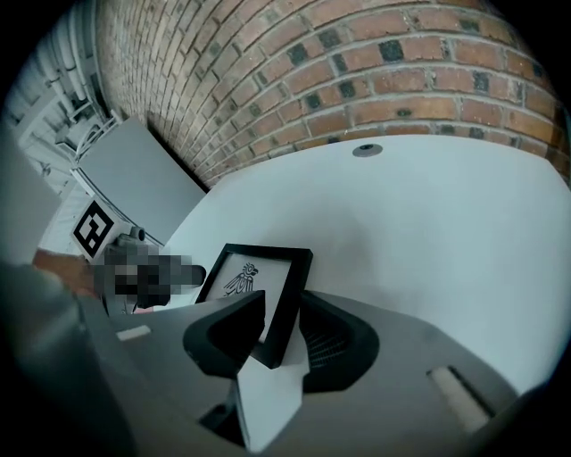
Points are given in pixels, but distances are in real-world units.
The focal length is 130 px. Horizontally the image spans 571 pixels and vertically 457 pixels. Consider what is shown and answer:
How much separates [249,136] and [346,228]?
0.472 m

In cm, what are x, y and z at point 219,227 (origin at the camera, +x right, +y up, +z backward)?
(-15.8, -0.2, -30.9)

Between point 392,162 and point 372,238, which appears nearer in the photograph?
point 372,238

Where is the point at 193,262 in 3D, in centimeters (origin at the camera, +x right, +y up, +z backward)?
(-21.4, -8.5, -27.3)

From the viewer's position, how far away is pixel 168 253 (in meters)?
0.440

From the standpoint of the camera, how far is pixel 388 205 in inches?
5.21

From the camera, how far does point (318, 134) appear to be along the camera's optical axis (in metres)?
0.318

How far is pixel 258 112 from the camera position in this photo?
33.0cm

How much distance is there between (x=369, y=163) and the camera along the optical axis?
0.191 metres

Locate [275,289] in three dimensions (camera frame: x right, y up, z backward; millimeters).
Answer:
(-10, -65, -131)

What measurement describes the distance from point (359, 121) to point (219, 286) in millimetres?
427

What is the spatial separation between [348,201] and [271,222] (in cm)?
12.1

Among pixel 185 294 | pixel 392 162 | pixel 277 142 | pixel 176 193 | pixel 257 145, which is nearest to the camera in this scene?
pixel 392 162

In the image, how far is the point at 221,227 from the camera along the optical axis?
0.304 m

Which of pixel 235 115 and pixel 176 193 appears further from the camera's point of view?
pixel 176 193

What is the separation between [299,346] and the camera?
9.1cm

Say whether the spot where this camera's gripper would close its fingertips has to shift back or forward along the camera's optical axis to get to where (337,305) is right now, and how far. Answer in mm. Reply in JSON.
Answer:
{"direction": "back", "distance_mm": 30}

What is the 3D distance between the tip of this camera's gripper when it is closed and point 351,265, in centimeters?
7.2

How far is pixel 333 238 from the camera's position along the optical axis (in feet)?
0.476

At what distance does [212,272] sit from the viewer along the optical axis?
191 mm

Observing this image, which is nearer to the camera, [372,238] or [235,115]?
[372,238]

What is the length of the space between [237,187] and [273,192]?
8.14 inches

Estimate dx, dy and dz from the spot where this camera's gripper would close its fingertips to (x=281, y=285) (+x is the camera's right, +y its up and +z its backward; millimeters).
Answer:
(4, -7, -25)

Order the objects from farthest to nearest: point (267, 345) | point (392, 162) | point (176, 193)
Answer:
1. point (176, 193)
2. point (392, 162)
3. point (267, 345)

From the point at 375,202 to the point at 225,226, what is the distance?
0.293m

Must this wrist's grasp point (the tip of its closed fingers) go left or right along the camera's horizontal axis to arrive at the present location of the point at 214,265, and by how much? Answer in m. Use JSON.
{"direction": "left", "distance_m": 0.108}

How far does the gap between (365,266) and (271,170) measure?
13.73 inches
